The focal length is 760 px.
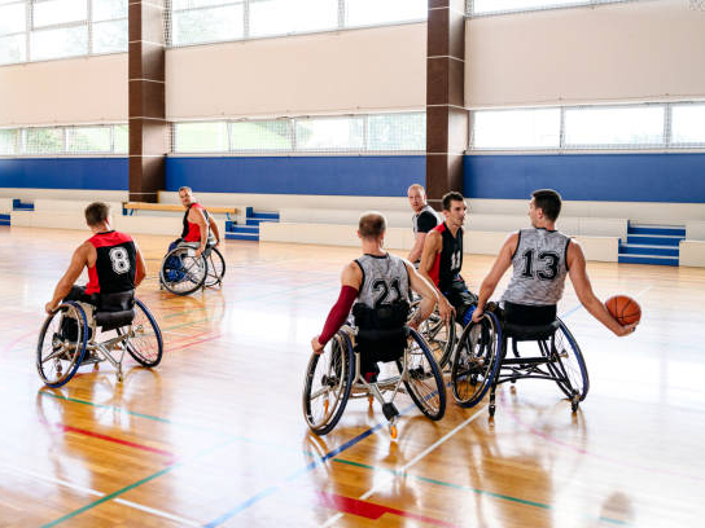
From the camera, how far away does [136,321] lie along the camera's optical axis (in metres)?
6.38

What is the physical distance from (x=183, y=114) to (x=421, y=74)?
622 centimetres

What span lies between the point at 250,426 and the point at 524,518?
164 centimetres

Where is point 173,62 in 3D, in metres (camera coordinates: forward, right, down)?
(17.89, -4.26, -4.78)

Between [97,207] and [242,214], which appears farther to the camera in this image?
[242,214]

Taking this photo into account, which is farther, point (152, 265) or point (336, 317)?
point (152, 265)

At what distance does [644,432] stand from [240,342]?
3.26 m

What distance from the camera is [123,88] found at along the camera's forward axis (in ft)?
60.1

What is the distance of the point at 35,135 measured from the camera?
66.8ft

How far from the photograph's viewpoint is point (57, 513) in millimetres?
2932

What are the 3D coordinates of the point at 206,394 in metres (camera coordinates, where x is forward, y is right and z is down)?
(4.64, -0.90, 0.80)

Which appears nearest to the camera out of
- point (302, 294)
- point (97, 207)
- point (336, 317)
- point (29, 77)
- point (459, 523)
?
point (459, 523)

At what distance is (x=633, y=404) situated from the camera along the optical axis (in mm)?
4515

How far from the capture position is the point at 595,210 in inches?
543

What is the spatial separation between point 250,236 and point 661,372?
1159 centimetres

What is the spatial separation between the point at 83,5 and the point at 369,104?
8560mm

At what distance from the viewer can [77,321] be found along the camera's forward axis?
15.7 feet

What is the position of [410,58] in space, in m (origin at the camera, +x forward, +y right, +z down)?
(14.86, 1.13, -4.03)

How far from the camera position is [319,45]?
52.1ft

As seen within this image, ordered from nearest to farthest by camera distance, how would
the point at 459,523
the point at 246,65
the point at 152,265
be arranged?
1. the point at 459,523
2. the point at 152,265
3. the point at 246,65

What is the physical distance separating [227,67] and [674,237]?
1010 centimetres

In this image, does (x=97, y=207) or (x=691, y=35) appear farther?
(x=691, y=35)

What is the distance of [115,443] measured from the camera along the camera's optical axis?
12.2ft
